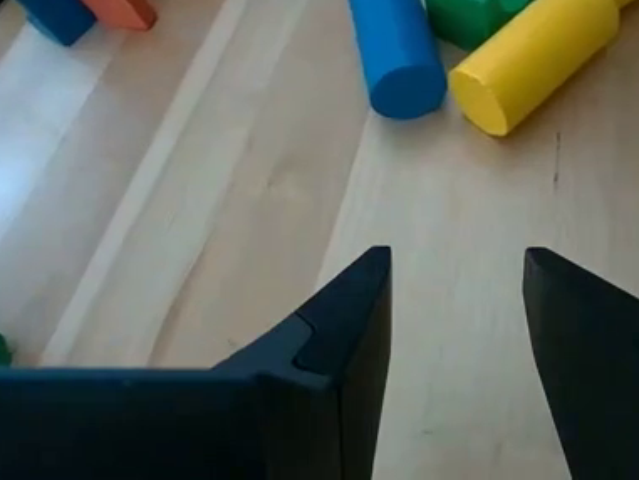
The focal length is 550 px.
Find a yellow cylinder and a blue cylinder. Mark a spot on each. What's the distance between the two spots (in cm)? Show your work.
Yellow cylinder: pixel (515, 69), depth ~ 18.3 cm
Blue cylinder: pixel (396, 41), depth ~ 19.6 cm
Gap in the image plane ~ 4.2 cm
Depth gap = 19.6 - 18.3 = 1.3 cm
Total distance = sqrt(gap in the image plane**2 + depth gap**2) = sqrt(4.2**2 + 1.3**2) = 4.4 cm
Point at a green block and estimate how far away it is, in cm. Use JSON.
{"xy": [475, 2], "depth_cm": 20.3}
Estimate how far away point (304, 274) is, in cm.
18.8
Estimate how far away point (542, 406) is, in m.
0.154
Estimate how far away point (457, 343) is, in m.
0.167
